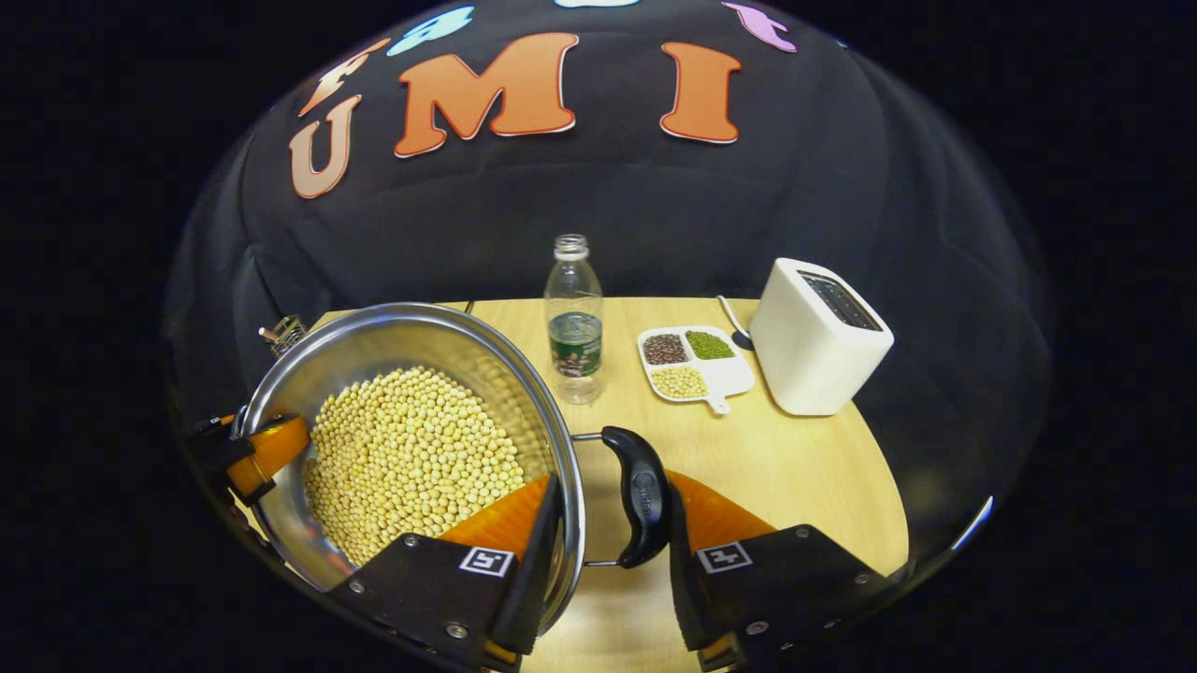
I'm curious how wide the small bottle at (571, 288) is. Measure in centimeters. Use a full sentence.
The true width of the small bottle at (571, 288) is 5.3 cm.
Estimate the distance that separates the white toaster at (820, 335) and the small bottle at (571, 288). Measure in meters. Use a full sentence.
The 3D distance between the white toaster at (820, 335) and the small bottle at (571, 288) comes to 0.268 m.
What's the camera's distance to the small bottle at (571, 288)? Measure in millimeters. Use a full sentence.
The small bottle at (571, 288) has a depth from the camera of 267 mm.
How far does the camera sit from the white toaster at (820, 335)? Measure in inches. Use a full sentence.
From the viewpoint of this photo, the white toaster at (820, 335) is 10.3 in away.
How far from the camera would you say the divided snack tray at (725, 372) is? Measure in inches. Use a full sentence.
Looking through the camera, the divided snack tray at (725, 372) is about 15.3 in away.
